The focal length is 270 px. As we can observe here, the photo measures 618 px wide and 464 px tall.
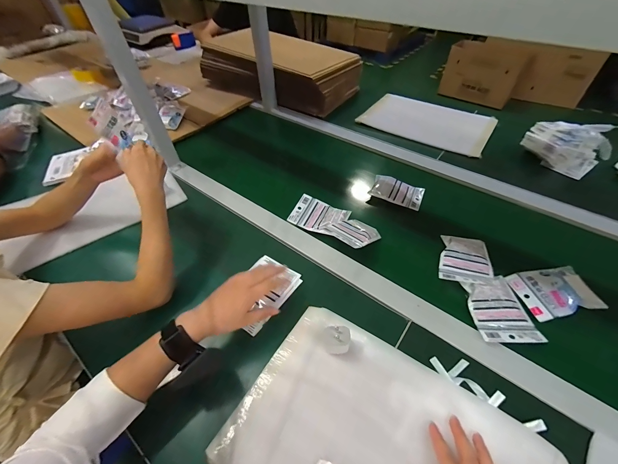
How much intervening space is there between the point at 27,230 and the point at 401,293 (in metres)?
0.79

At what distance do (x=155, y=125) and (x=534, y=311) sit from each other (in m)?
0.99

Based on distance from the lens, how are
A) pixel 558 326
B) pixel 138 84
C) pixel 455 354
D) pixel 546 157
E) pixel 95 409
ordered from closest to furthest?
pixel 95 409 < pixel 455 354 < pixel 558 326 < pixel 138 84 < pixel 546 157

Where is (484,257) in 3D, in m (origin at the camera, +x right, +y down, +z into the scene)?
(0.354, 0.052, 0.552)

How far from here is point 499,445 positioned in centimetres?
36.8

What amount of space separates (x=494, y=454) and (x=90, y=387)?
1.768ft

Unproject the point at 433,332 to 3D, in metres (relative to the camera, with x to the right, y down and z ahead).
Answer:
(0.215, 0.174, 0.473)

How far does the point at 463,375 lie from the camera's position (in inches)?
16.89

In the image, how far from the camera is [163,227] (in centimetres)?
49.9

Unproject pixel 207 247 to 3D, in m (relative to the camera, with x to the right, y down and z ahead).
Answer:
(-0.255, 0.040, 0.682)

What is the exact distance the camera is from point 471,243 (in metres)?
0.57

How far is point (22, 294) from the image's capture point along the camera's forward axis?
1.178 feet

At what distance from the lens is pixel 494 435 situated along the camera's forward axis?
1.231 feet

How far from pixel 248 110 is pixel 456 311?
98.0 cm

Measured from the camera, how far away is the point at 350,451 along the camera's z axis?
38.7 centimetres

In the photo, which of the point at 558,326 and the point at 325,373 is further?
the point at 558,326

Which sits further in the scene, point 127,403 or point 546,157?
point 546,157

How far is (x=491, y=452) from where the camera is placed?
1.200 ft

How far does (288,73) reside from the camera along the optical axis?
0.95 metres

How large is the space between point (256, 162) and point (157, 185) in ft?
2.48

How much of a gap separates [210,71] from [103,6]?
596 millimetres

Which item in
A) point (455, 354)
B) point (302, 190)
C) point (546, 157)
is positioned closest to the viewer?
point (455, 354)
